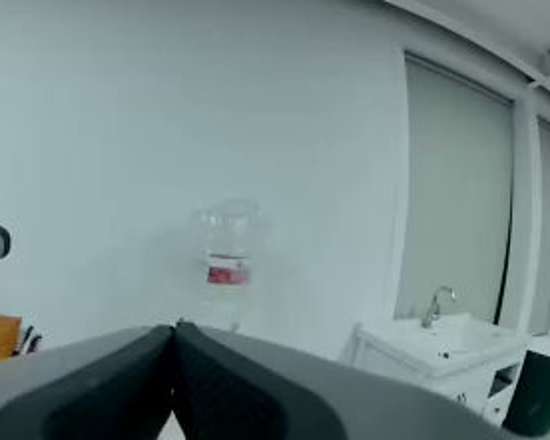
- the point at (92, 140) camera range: 1.21 m.
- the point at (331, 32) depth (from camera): 1.69 m.
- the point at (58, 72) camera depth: 1.13 m.
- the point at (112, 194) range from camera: 1.26 m.
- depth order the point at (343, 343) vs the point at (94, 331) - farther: The point at (343, 343).
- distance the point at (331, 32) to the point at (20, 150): 1.91 m.
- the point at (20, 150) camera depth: 1.08 m.
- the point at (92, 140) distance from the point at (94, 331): 0.94 m.
